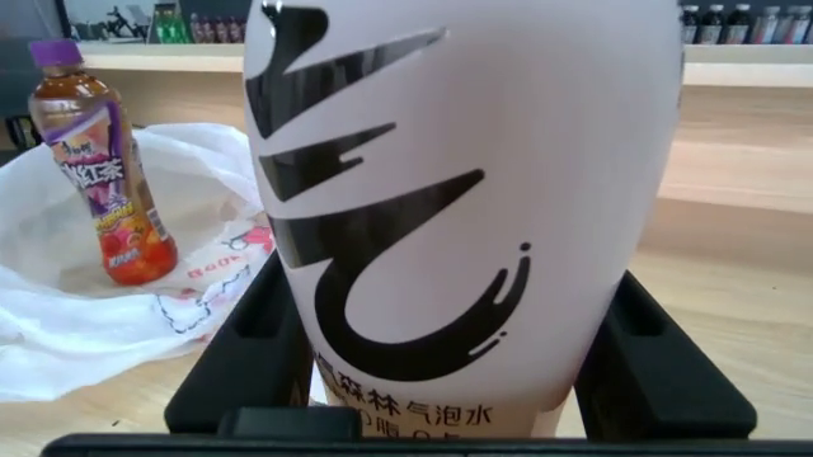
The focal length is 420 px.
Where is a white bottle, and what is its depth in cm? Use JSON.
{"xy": [470, 202], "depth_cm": 5.6}
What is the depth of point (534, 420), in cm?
8.4
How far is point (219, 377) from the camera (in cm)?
7.1
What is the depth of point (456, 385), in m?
0.07
